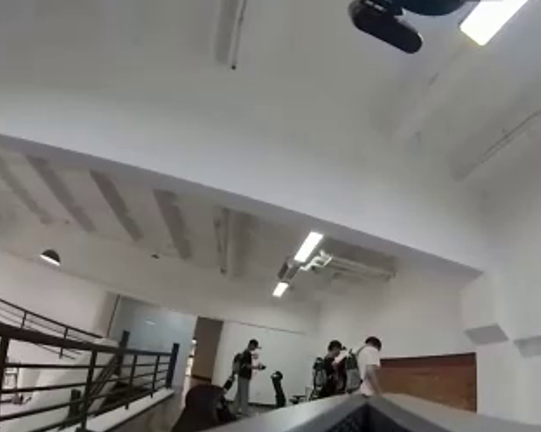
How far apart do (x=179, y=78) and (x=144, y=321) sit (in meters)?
5.485

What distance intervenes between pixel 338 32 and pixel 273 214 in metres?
1.376

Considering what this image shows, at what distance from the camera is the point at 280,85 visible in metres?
2.136

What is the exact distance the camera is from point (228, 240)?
15.243 feet

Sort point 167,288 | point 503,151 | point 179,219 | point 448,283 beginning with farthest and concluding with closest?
point 167,288 → point 179,219 → point 448,283 → point 503,151

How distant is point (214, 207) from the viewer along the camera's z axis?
4050 millimetres

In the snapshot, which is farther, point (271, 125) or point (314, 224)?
point (271, 125)

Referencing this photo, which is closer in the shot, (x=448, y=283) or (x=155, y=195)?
(x=448, y=283)

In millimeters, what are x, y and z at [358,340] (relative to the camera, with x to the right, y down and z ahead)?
(1361, 2030, 3756)

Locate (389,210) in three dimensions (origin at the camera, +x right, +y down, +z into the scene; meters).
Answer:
(0.825, -0.057, 1.727)

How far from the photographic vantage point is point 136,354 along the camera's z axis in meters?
3.175

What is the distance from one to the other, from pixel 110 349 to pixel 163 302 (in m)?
3.122

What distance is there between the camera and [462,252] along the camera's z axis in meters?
1.681

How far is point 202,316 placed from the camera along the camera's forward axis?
555.8 cm

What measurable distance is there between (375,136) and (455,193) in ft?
2.917

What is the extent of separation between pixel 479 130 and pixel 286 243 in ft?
10.736

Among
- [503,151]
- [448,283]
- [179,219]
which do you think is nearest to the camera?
[503,151]

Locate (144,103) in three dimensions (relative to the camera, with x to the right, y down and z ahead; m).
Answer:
(-0.886, -0.785, 1.823)

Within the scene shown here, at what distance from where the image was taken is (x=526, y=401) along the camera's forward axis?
100.5cm

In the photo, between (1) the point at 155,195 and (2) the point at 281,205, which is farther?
(1) the point at 155,195

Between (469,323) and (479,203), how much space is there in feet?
3.852

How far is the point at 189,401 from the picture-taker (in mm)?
1133

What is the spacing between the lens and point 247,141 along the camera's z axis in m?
1.791
